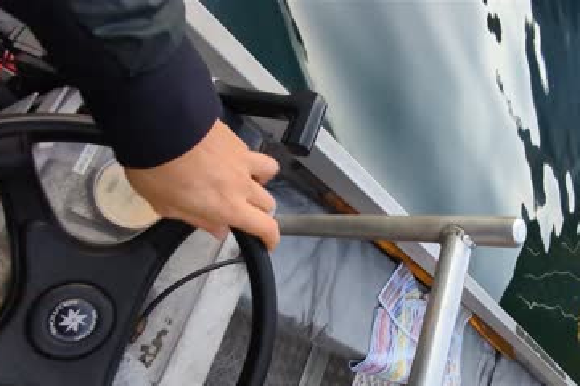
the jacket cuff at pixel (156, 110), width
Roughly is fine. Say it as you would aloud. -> Eighty-nine millimetres.
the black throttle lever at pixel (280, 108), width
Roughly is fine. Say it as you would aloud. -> Forty-eight millimetres.
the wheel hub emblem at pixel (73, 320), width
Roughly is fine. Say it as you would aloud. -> Fifty millimetres.
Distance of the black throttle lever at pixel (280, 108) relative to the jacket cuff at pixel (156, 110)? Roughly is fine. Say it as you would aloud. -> Two hundred four millimetres.
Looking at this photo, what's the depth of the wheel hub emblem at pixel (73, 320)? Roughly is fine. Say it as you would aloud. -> Seven hundred thirty-six millimetres.
